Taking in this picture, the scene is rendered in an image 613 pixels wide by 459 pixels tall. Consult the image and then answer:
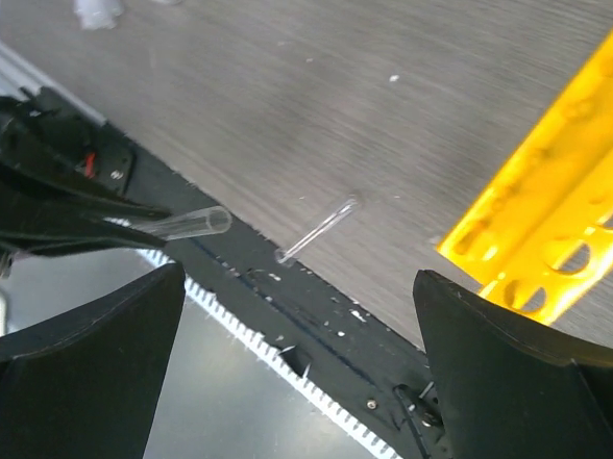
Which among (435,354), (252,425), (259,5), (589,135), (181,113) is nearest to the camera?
(435,354)

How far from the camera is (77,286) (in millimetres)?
609

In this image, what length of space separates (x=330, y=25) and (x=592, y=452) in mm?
352

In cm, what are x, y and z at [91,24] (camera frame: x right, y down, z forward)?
(-24.6, -23.4, 45.7)

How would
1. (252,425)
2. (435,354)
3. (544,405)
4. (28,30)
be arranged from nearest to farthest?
(544,405)
(435,354)
(252,425)
(28,30)

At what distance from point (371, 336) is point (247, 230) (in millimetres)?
165

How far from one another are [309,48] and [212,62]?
0.11 m

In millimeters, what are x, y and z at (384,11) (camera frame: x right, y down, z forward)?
(62, -174, 321)

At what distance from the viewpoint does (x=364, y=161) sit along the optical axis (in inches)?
13.93

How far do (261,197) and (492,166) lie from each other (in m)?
0.22

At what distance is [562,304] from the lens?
0.718 feet

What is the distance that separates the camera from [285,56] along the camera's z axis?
1.216ft

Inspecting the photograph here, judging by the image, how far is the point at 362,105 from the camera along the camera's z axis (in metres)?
0.34

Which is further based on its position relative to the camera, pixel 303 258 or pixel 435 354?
pixel 303 258

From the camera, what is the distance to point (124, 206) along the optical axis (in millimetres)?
247

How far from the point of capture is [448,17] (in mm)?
299

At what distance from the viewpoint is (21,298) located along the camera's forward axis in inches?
27.68

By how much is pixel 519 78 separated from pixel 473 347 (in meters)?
0.26

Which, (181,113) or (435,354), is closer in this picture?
(435,354)

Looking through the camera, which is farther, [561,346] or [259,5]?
[259,5]

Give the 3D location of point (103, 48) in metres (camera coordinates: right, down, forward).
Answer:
(-0.245, -0.219, 0.484)

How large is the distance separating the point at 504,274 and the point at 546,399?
18.0 cm

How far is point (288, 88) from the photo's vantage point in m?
0.38
